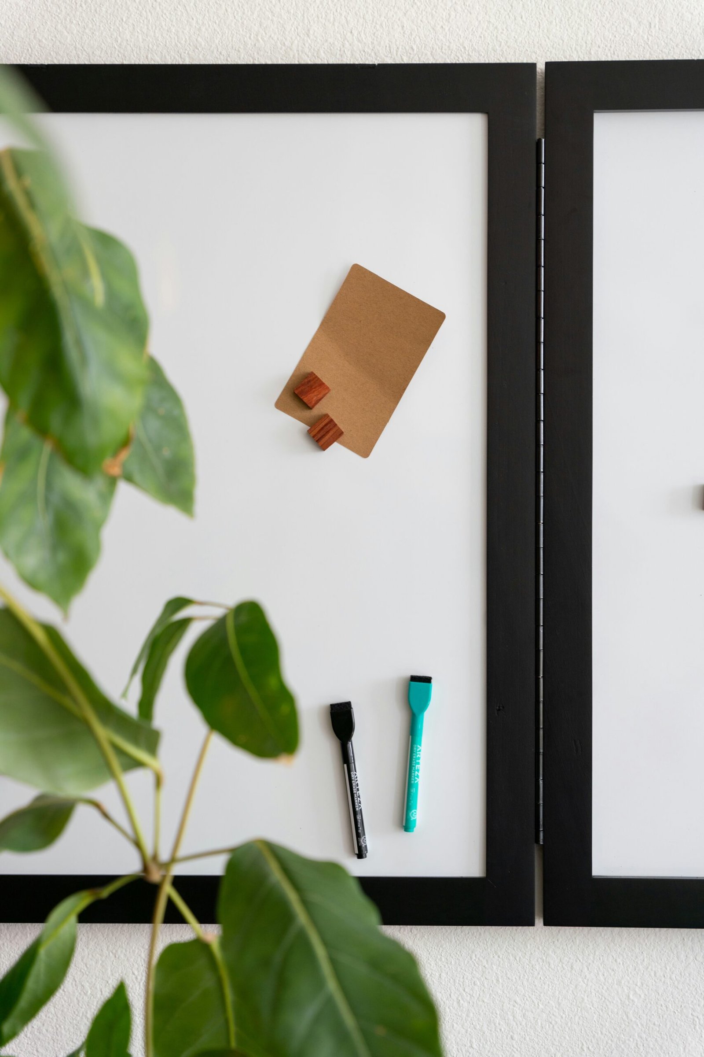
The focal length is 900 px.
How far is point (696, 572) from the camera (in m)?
0.710
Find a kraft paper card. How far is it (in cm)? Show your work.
Position in the image: (362, 357)
Opposite edges: (339, 442), (398, 288)
Size in the image = √((398 − 339)² + (442 − 288)²) = 165 px
True size ≈ 12.9 cm
Depth = focal length × true size ÷ size in the image = 900 × 12.9 ÷ 165 = 70.4 cm
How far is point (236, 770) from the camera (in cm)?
70.7
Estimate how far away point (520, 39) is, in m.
0.716
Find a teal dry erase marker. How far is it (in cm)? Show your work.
Position in the image: (416, 741)
Opposite edges: (408, 832), (421, 675)
Size in the image = √((421 − 408)² + (832 − 675)²) = 158 px
True size ≈ 12.1 cm
Depth = focal length × true size ÷ size in the image = 900 × 12.1 ÷ 158 = 68.9 cm
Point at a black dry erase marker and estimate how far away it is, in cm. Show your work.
Position in the image: (350, 770)
Opposite edges: (341, 701), (362, 857)
Size in the image = √((362 − 341)² + (857 − 701)²) = 157 px
True size ≈ 12.2 cm
Depth = focal length × true size ÷ size in the image = 900 × 12.2 ÷ 157 = 69.9 cm
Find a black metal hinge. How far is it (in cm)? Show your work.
Position in the image: (540, 526)
Opposite edges: (540, 140), (540, 843)
Size in the image = 843 − 140 = 703 px
True size ≈ 54.7 cm
Depth = focal length × true size ÷ size in the image = 900 × 54.7 ÷ 703 = 70.0 cm
